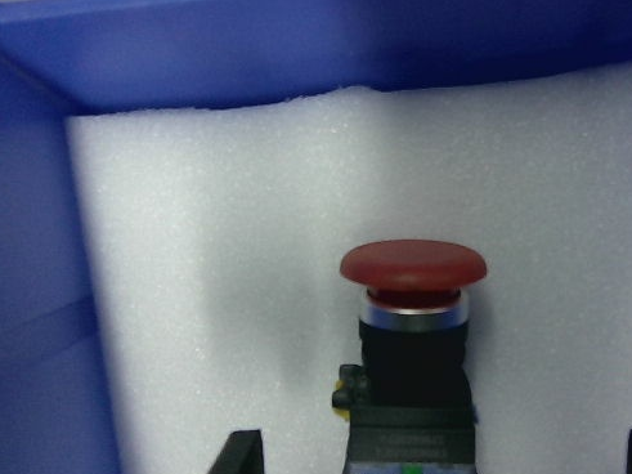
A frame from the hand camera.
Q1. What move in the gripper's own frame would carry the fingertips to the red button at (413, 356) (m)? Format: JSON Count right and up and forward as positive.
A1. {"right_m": -0.010, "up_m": 0.025, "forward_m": -0.003}

